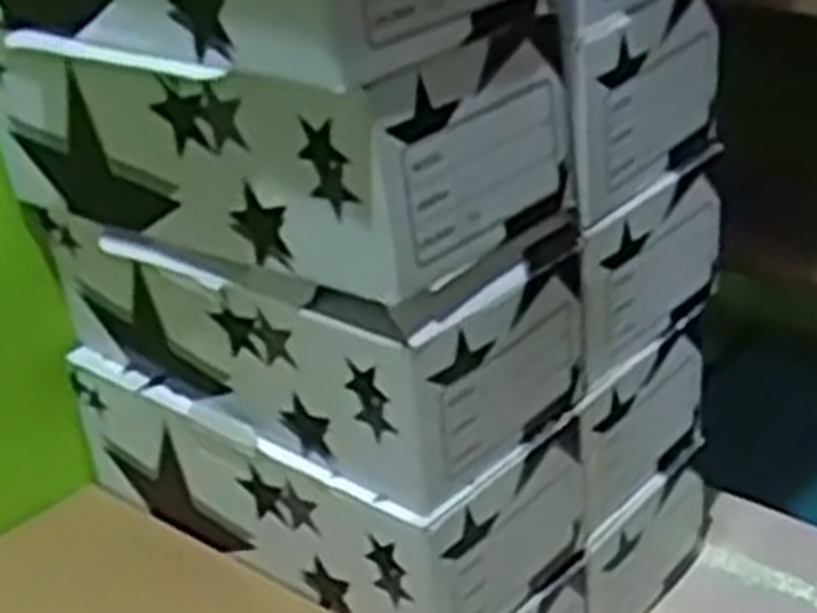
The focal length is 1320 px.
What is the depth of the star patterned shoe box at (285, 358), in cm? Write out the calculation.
Edge pixels: (72, 326), (582, 326)
Actual span ≈ 25.7 cm
Span in pixels = 582 - 72 = 510 px
Depth = focal length * actual span / span in pixels = 1320 * 25.7 / 510 = 66.5 cm
